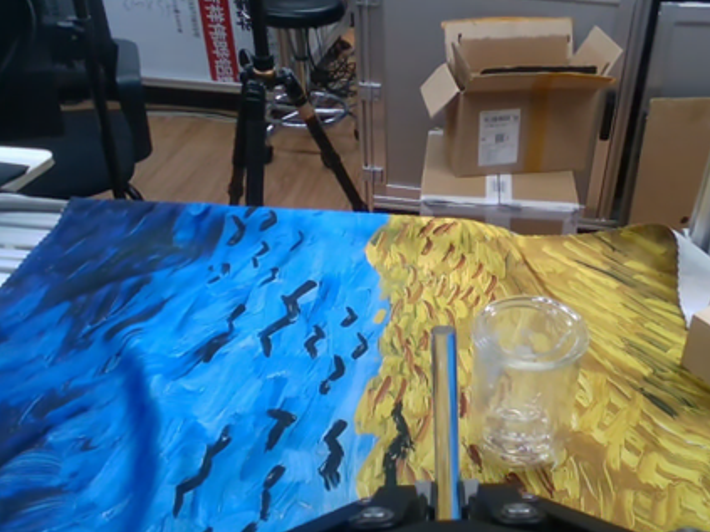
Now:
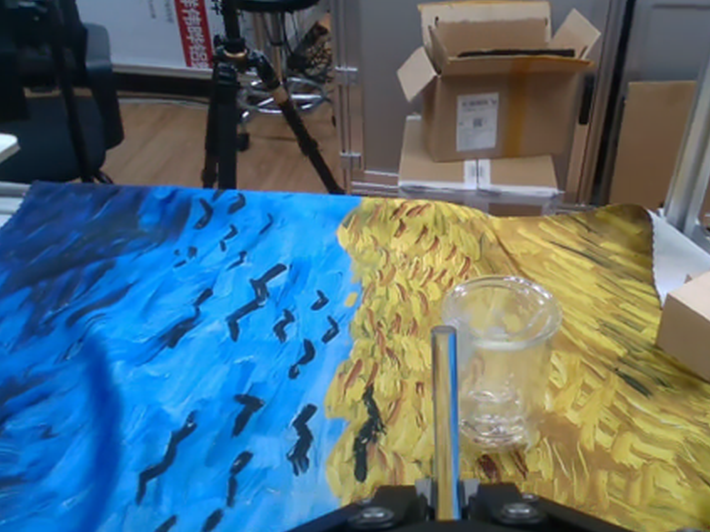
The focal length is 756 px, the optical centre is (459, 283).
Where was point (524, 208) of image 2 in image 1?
[545, 223]
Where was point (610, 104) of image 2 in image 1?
[631, 120]
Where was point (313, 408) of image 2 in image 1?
[343, 424]
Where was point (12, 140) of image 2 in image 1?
[48, 155]
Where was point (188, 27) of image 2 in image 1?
[214, 42]
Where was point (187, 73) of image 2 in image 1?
[213, 86]
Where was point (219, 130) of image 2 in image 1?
[247, 145]
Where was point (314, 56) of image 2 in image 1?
[337, 70]
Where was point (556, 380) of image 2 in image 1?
[582, 398]
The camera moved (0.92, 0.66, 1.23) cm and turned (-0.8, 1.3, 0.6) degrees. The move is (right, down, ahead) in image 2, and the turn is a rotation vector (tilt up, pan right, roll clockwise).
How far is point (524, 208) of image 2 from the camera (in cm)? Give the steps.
In image 1: (545, 223)
Lens distortion: small
Corrected for the turn = (545, 223) rotated by (0.8, -1.3, -0.6) degrees = (527, 212)
Disparity in y = 212 − 208 = 4 px, too small to triangulate
Estimated depth ≈ 182.9 cm
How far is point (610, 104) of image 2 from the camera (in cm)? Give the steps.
In image 1: (631, 120)
Lens distortion: small
Corrected for the turn = (631, 120) rotated by (0.8, -1.3, -0.6) degrees = (612, 108)
Disparity in y = 108 − 104 = 4 px, too small to triangulate
Estimated depth ≈ 203.8 cm
